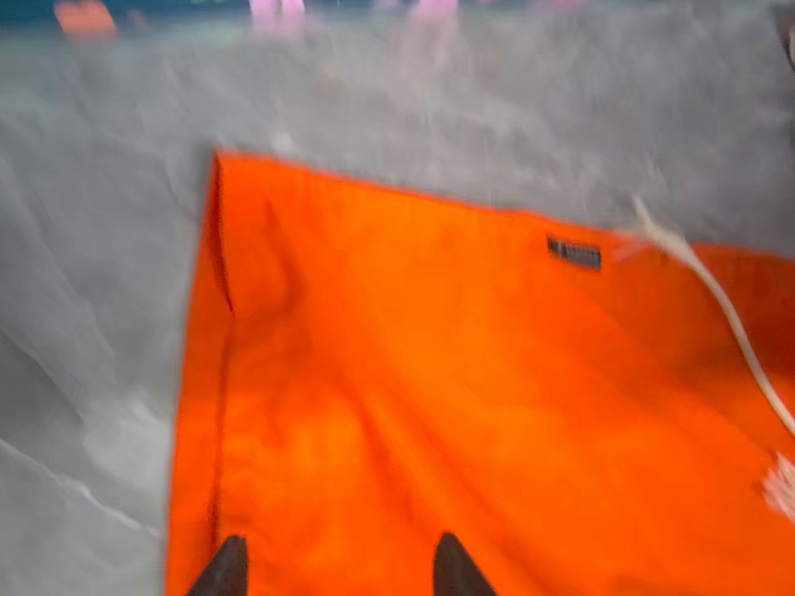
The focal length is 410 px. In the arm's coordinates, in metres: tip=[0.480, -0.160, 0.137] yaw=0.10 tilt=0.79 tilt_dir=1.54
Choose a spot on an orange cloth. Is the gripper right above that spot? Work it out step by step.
Orange cloth: pixel (429, 381)
Spot straight below the gripper: (309, 511)
Error right in the picture: about 0.066 m
Error up in the picture: about 0.063 m
Picture right, in the arm's axes = (cos(yaw), sin(yaw)) = (cos(0.10), sin(0.10)) = (0.995, 0.100)
Picture up, in the arm's axes = (-sin(yaw), cos(yaw)) = (-0.100, 0.995)
Move = error right * picture right + error up * picture up = 0.066 * (0.995, 0.100) + 0.063 * (-0.100, 0.995) = (0.059, 0.069) m
New position = tip + move = (0.480, -0.160) + (0.059, 0.069) = (0.539, -0.091) m
Distance to move = sqrt(0.059^2 + 0.069^2) = 0.091 m
Lined up (within 0.02 m)? 0.091 >= 0.02, so no
